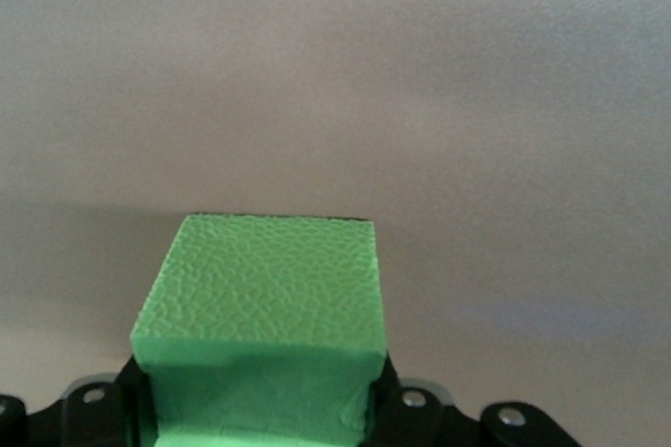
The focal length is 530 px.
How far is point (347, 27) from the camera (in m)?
0.149
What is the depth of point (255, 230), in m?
0.164
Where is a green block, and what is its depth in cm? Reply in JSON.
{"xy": [259, 343], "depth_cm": 11.9}
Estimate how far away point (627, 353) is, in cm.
19.0
